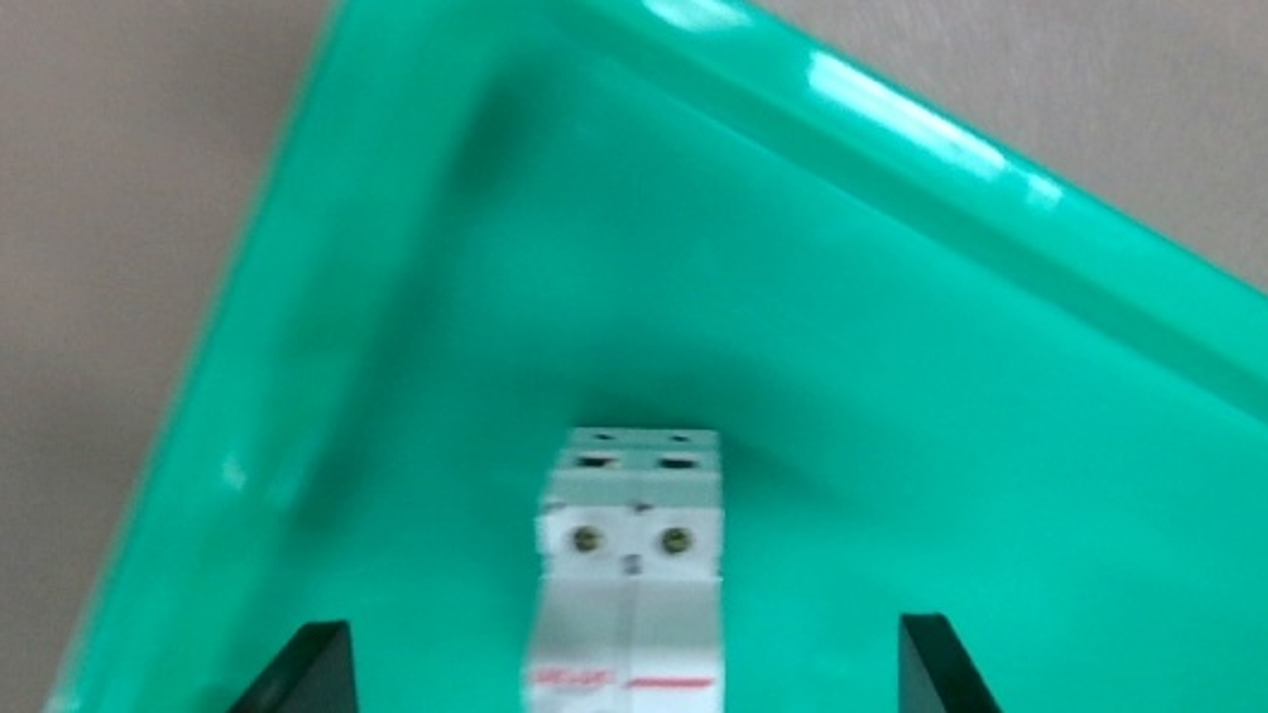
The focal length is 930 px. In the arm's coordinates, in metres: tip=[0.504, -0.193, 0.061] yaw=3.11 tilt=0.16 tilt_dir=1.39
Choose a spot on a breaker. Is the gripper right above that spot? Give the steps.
Breaker: at (627, 675)
Going straight down, the gripper lands at: (630, 605)
Error right in the image ~ 0.000 m
Error up in the image ~ -0.008 m
Image right, in the arm's axes = (cos(yaw), sin(yaw)) = (cos(3.11), sin(3.11)) = (-1.000, 0.032)
Image up, in the arm's axes = (-sin(yaw), cos(yaw)) = (-0.032, -1.000)
Move = error right * image right + error up * image up = 0.000 * (-1.000, 0.032) + (-0.008) * (-0.032, -1.000) = (0.000, 0.008) m
New position = tip + move = (0.504, -0.193) + (0.000, 0.008) = (0.504, -0.185) m
Distance to move = sqrt(0.000**2 + 0.008**2) = 0.008 m
Lined up (within 0.02 m)? 0.008 < 0.02, so yes
